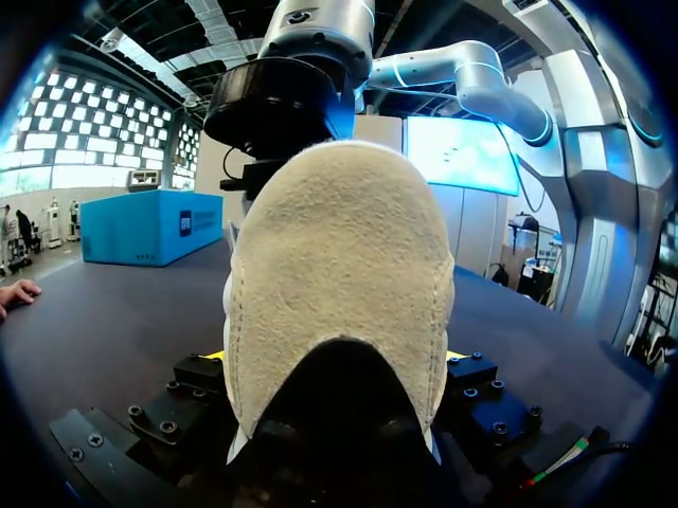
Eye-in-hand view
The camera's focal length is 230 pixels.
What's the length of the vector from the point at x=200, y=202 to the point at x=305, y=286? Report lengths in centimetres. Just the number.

55.2

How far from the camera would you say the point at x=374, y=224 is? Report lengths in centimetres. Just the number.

5.5

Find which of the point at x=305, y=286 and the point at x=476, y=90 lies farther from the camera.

point at x=476, y=90

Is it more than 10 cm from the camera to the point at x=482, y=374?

No.

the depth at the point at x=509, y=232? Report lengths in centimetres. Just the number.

229.1

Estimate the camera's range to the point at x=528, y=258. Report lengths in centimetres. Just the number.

193.9

